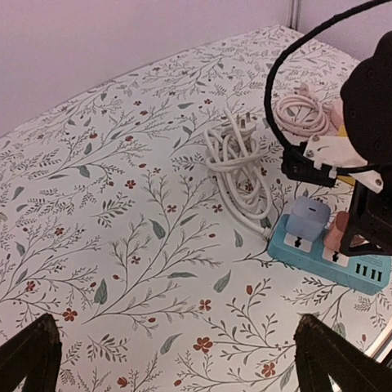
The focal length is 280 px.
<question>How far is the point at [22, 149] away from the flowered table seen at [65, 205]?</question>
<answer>About 20.4 centimeters</answer>
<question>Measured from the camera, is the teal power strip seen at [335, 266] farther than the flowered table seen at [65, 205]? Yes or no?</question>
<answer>No</answer>
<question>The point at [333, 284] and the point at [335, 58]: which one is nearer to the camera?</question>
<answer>The point at [333, 284]</answer>
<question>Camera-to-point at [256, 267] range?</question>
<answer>About 32.5 centimeters</answer>
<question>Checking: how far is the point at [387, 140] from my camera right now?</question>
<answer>About 11.7 centimeters</answer>
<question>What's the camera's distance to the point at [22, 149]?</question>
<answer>About 48.0 centimeters</answer>
